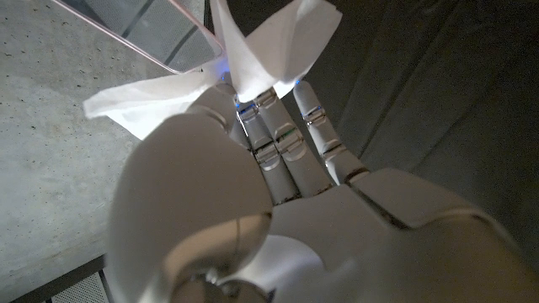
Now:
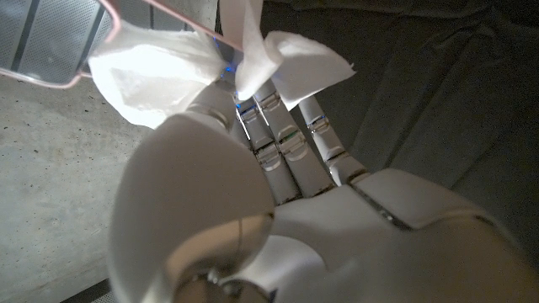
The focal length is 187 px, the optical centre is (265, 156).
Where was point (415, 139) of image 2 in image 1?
[400, 107]
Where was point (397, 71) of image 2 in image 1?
[387, 39]
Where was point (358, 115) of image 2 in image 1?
[348, 85]
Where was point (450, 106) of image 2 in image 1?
[433, 73]
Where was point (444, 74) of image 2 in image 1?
[430, 40]
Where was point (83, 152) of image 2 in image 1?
[80, 128]
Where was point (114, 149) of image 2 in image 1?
[110, 125]
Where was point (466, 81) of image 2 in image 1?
[451, 47]
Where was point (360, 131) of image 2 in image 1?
[350, 101]
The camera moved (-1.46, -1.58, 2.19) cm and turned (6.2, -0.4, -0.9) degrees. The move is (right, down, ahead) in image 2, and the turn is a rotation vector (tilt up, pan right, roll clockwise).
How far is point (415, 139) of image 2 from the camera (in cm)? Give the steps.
In image 1: (400, 107)
Lens distortion: small
Without the rotation = (400, 107) rotated by (-6.2, 0.4, 0.9) degrees = (400, 130)
Shift in x = 400 - 415 = -15 px
Pixels from centre = 400 - 265 = 135 px
Depth = (focal length * move right - pixels from centre * move ahead) / shift = (187 * (-1.46) - 135 * 2.19) / (-15) = (-273.02 - 295.65) / (-15) = -568.67 / (-15) = 37.9 cm
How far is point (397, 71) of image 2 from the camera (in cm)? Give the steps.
In image 1: (387, 39)
Lens distortion: small, but non-square pixels can throw off triangulation
Depth ~ 37.9 cm
